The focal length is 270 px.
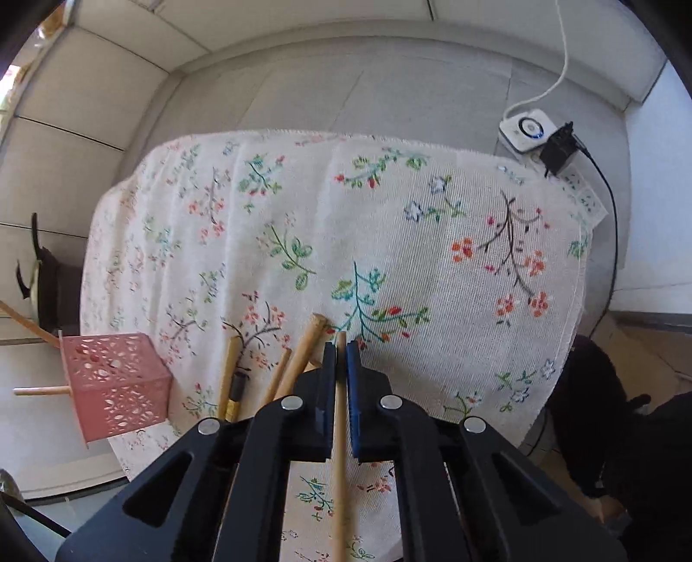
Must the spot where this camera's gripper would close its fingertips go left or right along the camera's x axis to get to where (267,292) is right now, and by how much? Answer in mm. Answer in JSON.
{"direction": "left", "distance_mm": 46}

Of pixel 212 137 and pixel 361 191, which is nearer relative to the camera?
pixel 361 191

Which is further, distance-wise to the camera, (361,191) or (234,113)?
(234,113)

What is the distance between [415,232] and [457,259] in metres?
0.024

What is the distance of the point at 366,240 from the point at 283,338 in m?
0.073

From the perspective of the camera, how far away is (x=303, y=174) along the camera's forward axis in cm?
14.8

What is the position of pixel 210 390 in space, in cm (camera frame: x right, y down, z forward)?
(-10.0, 8.0, 17.5)

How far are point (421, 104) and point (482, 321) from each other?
1.466 ft

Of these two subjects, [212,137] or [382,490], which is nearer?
[382,490]

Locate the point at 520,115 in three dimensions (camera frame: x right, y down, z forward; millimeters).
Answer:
(274, -263, 277)

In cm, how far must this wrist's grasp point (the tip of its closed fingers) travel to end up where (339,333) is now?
1.4

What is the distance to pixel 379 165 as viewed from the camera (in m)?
0.131

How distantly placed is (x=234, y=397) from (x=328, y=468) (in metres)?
0.078

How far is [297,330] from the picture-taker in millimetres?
147

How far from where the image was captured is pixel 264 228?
15.7 cm

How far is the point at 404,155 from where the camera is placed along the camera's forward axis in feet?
0.427

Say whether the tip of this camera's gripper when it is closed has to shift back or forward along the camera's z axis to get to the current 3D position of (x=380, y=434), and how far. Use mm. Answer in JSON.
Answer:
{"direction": "back", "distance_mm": 62}

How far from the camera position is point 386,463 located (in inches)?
4.78

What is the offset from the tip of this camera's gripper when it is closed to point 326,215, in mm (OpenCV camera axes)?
(-9, -75, 12)

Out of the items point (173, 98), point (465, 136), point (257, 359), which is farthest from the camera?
point (173, 98)

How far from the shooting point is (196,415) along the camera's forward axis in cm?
18.3

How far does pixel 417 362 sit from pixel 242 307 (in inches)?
4.36

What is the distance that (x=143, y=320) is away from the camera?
0.223m

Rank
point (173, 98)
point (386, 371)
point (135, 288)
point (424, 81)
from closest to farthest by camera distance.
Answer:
point (386, 371) → point (135, 288) → point (424, 81) → point (173, 98)

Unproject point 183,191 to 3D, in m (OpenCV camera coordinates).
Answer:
(-0.145, -0.086, 0.202)

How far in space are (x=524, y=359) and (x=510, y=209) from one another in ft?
0.231

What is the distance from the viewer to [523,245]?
10.1cm
